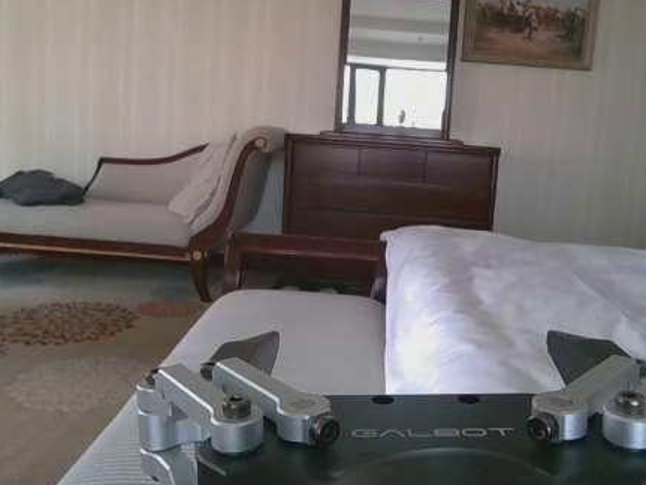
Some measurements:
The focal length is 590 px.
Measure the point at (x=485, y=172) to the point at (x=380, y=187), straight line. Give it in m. 0.564 m.
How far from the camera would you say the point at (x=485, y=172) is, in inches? 120.4 in.
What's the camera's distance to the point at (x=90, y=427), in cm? 177.1 cm.
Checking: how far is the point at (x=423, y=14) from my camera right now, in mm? 3324 mm.
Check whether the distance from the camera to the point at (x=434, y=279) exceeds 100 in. Nope.
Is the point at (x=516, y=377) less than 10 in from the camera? Nope.
